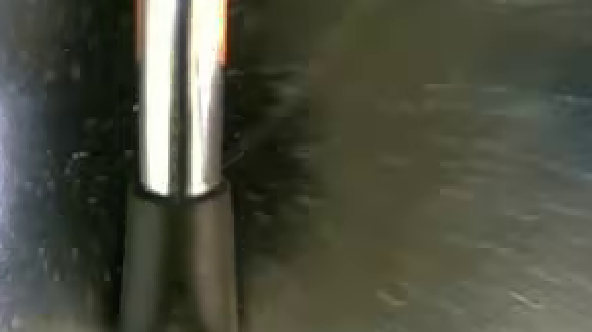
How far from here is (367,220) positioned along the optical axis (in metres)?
0.104

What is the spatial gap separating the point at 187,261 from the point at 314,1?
0.125 ft

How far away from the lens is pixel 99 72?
0.087m

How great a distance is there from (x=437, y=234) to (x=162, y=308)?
46 millimetres

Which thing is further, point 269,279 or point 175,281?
point 269,279

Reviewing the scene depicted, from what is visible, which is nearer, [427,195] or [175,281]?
[175,281]

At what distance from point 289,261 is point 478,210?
0.029 m

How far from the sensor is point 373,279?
0.107 meters

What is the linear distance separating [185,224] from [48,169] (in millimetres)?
24

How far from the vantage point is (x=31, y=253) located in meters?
0.094

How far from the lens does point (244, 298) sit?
10.4 centimetres

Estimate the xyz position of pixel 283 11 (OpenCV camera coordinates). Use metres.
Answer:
(-0.002, -0.021, 0.091)

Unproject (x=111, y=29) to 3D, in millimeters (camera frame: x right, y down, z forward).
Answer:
(-24, -18, 86)

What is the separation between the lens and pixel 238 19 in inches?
3.52

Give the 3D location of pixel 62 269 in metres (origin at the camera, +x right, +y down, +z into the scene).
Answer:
(-0.035, 0.015, 0.096)

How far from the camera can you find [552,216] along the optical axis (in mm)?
110

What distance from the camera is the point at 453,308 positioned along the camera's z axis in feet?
0.369

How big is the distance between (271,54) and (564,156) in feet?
0.154

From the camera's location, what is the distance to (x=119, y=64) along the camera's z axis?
88 mm

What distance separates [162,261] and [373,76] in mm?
39
